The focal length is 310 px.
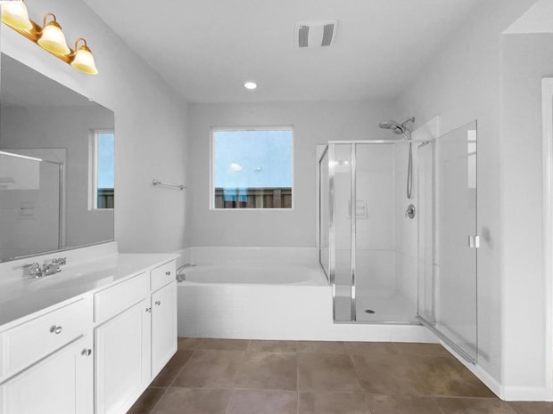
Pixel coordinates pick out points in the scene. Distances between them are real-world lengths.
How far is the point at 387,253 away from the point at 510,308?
116 centimetres

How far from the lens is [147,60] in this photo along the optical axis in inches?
111

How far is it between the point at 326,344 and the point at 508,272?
1470mm

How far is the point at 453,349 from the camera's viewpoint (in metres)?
2.22

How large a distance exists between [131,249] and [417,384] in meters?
2.34

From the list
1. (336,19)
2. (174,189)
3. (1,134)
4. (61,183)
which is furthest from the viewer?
(174,189)

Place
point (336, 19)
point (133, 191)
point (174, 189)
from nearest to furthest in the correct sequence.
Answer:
point (336, 19) → point (133, 191) → point (174, 189)

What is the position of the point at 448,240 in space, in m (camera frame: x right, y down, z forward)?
(1.32, 0.26, 2.36)

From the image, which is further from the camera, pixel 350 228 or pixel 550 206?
pixel 350 228

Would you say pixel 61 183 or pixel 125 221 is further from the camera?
pixel 125 221

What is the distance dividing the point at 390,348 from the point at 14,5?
320 centimetres

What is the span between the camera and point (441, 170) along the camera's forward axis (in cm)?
244

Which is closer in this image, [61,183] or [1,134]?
[1,134]

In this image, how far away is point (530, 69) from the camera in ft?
5.99

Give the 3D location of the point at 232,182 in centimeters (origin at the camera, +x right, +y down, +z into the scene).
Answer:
(-58, -32, 406)

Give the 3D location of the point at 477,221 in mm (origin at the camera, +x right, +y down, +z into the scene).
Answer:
(1337, 95, 2036)

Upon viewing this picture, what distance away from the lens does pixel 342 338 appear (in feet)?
8.75

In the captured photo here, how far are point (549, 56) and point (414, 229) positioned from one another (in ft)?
5.06

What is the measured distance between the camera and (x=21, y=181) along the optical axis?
1.53 metres

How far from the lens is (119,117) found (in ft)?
7.89

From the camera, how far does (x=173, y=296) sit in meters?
2.18

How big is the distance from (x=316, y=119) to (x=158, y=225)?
2292mm

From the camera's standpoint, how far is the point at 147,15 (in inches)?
84.8
